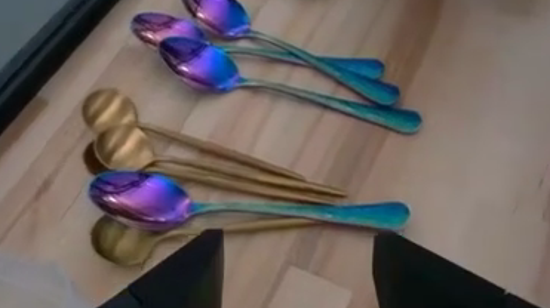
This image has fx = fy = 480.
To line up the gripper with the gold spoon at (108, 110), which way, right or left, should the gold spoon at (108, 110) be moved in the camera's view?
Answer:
Right.
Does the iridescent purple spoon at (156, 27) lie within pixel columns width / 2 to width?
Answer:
No.
